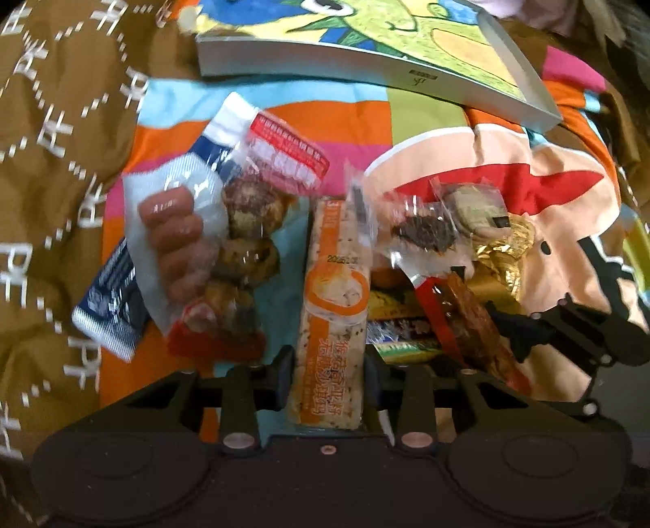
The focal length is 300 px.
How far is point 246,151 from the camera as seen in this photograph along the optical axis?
0.158 m

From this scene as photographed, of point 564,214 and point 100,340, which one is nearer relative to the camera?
point 100,340

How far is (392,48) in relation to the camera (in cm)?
22.5

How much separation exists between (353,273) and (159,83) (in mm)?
214

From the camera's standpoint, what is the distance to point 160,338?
155 mm

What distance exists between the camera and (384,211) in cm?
19.8

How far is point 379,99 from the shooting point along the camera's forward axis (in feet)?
0.681

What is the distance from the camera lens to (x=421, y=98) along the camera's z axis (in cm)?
21.6

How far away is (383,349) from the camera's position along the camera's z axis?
18.4 cm

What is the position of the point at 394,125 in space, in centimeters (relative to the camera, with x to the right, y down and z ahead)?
(5.1, -11.9, 20.9)

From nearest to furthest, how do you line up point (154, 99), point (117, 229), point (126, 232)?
point (126, 232), point (117, 229), point (154, 99)

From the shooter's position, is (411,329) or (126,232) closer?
(126,232)

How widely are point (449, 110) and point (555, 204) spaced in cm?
14.8

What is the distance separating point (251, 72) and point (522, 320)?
26.1 centimetres

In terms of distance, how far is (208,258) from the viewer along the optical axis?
0.490 ft

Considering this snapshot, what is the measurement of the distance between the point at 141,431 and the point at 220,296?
3.80 inches

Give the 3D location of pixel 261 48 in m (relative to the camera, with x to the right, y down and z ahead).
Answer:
(-0.045, -0.157, 0.158)

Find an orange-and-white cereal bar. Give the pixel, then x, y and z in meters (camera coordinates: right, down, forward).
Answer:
(333, 309), at (0.002, 0.014, 0.145)
